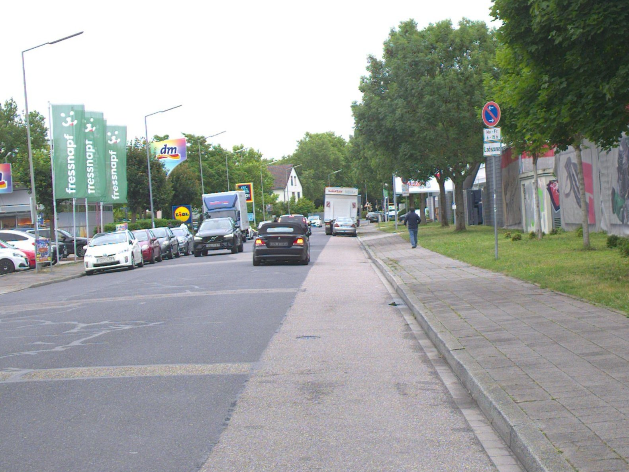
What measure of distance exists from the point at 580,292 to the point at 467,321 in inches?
136

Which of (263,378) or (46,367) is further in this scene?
(46,367)

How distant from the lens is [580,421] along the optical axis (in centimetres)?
888

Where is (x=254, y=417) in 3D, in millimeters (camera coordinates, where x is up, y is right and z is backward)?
(-1344, -446, -10185)

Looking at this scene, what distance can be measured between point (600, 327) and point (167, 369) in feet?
15.6

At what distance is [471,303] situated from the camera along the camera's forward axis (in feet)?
65.9

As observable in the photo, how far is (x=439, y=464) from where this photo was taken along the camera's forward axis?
27.3 ft

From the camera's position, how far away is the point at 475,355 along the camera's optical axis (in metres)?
13.4

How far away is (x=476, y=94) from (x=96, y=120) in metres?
17.4

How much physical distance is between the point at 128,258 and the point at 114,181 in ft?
43.3

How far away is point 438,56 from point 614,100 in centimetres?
4259

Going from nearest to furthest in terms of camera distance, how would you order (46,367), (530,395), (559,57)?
(530,395), (46,367), (559,57)

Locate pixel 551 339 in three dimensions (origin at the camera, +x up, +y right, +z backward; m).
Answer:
(-1.05, 2.44, -14.03)

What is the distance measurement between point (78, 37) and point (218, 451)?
1747 inches

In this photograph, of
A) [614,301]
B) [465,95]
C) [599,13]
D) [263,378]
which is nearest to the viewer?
[263,378]

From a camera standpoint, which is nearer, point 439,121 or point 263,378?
point 263,378

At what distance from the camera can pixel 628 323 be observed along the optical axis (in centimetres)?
1506

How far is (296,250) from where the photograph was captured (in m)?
41.9

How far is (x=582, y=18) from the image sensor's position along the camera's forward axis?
20082 mm

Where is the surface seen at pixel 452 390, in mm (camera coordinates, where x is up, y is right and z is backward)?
(-1334, 1196, -11846)

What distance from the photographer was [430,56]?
209 ft

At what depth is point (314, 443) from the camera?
9.14 meters

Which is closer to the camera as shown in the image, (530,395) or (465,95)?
(530,395)
